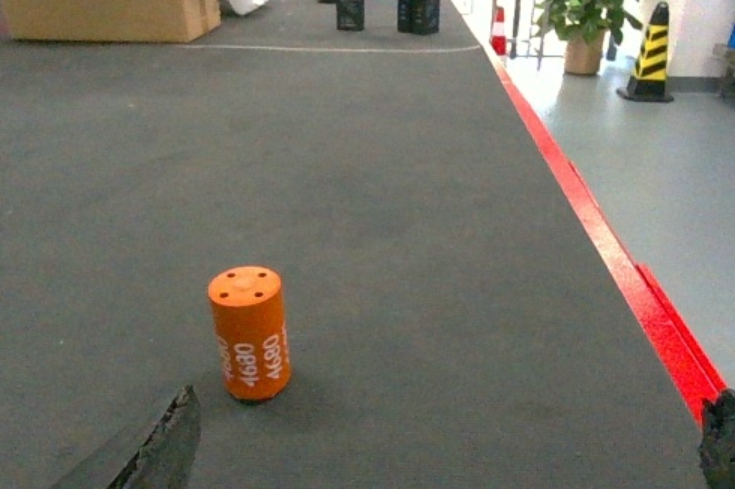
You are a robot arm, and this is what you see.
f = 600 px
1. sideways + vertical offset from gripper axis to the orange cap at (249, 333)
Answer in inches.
3.8 in left, then 6.4 in down
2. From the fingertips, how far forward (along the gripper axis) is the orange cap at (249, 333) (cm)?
20.5 cm
